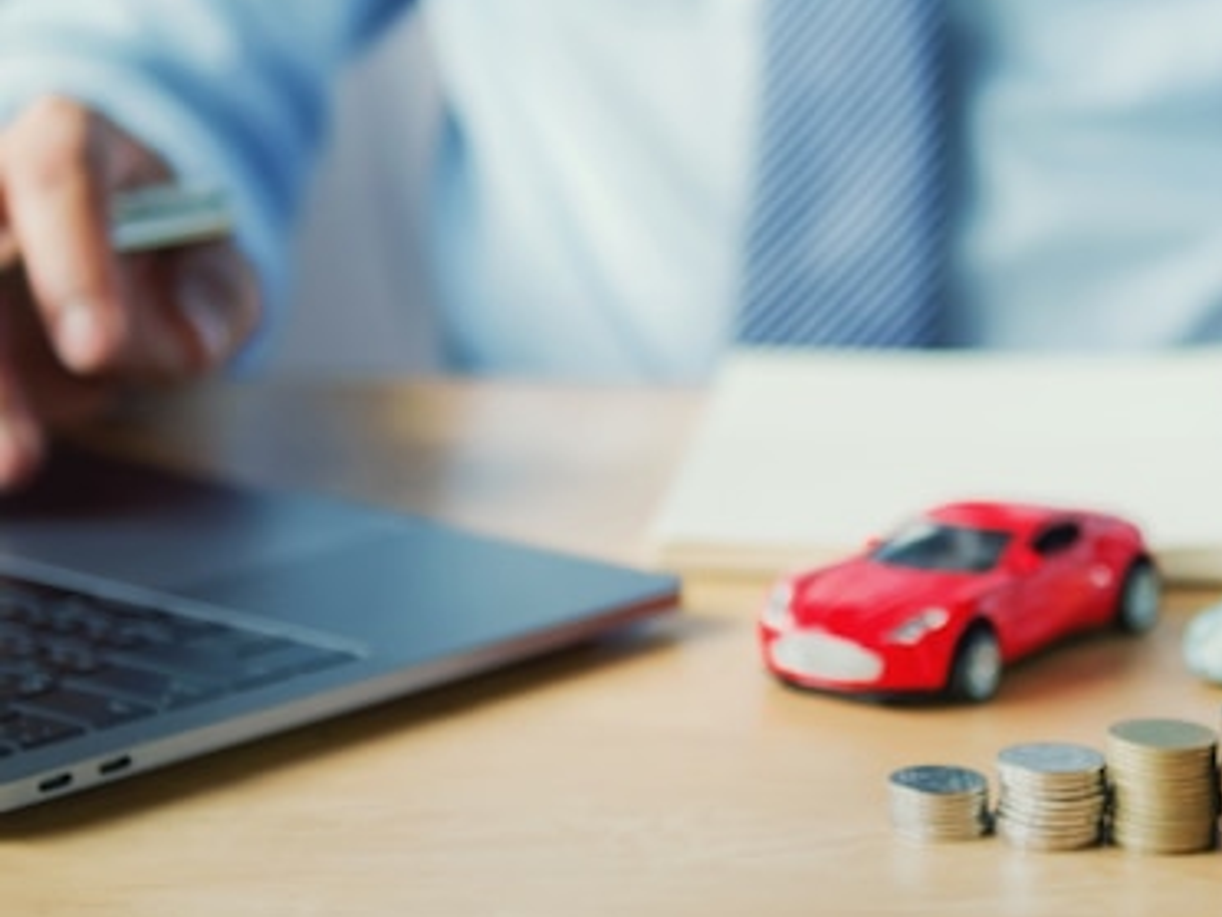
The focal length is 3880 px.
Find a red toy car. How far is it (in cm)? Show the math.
Position in the image: (957, 599)
Edge pixels: (763, 645), (1148, 557)
Size in pixels = sqrt((1148 - 763)^2 + (645 - 557)^2) = 395 px
True size ≈ 7.1 cm
Depth = focal length * true size / size in pixels = 3880 * 7.1 / 395 = 69.7 cm
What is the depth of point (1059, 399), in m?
0.86
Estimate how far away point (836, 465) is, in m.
0.82
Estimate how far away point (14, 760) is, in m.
0.62
